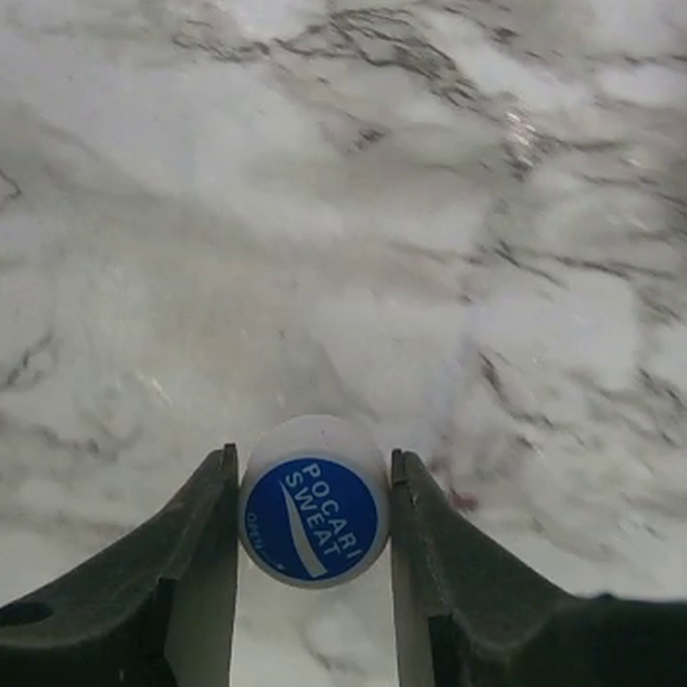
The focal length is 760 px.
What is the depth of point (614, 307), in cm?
18.4
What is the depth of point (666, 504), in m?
0.20
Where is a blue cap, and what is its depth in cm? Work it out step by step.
Position in the image: (313, 506)
Edges: (313, 415), (313, 587)
Size in the image = 587 − 415 = 172 px
True size ≈ 3.1 cm
Distance = focal length × true size ÷ size in the image = 760 × 3.1 ÷ 172 = 13.7 cm
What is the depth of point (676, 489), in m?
0.20
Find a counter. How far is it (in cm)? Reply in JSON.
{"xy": [22, 137], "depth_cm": 17.4}
